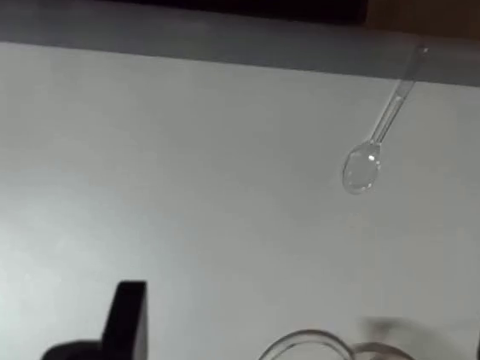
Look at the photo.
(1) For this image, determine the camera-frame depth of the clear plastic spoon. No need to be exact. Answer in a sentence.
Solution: Relative to the camera, the clear plastic spoon sits at a depth of 468 mm.
